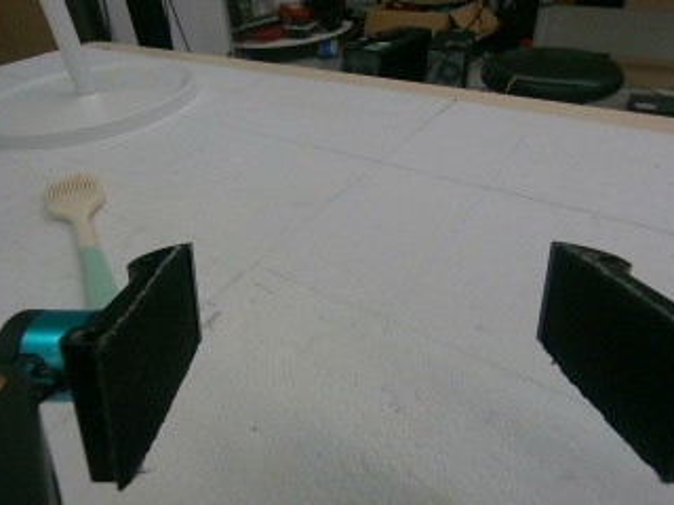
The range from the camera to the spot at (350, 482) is 14 cm.
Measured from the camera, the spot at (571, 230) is 23 cm away.
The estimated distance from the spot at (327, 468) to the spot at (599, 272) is 10 cm.
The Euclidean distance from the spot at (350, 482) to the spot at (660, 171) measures 26 cm.
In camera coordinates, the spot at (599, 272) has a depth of 8 cm.
